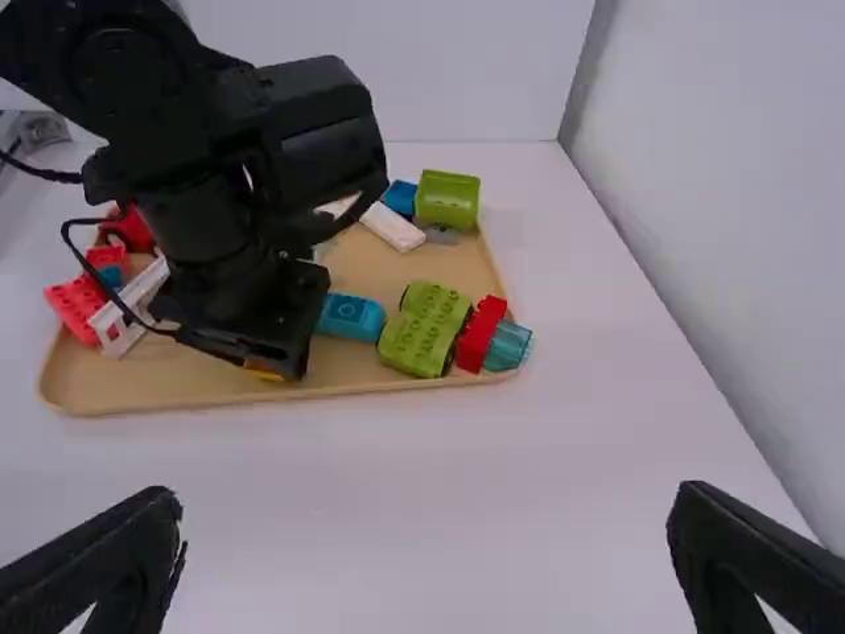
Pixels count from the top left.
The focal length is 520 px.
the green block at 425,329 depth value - 43.6 centimetres
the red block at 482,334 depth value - 42.4 centimetres
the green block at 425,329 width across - 5.9 centimetres
